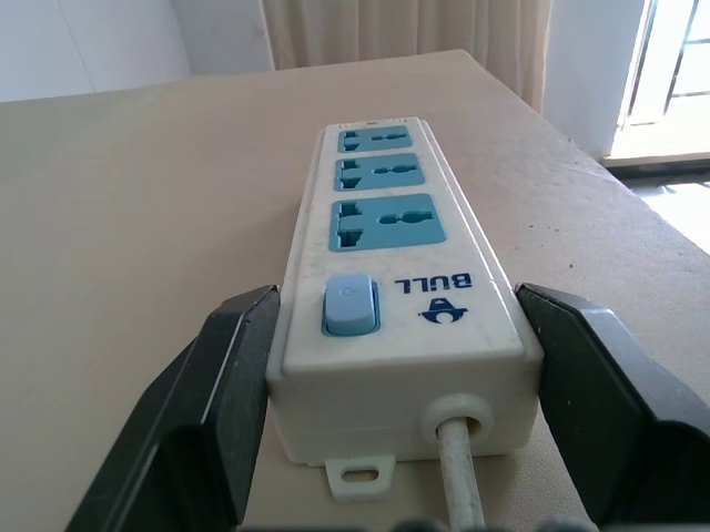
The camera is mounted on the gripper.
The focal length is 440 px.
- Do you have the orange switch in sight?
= No.
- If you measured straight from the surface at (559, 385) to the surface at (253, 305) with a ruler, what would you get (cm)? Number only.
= 6.0
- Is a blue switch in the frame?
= Yes.
